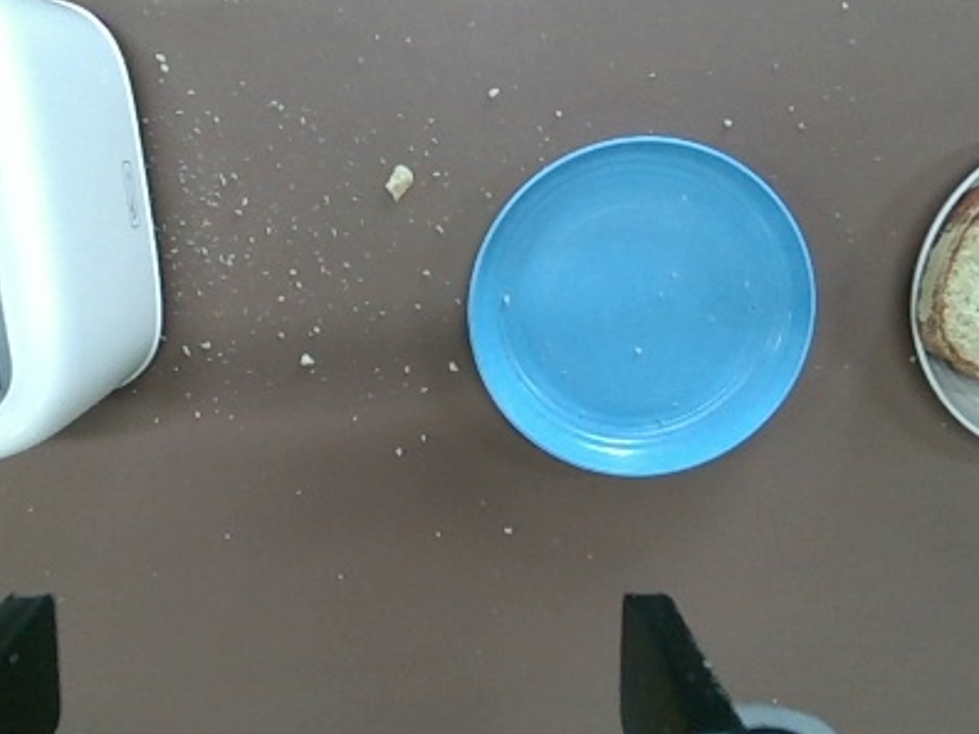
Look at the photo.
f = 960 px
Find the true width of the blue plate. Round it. about 0.20 m
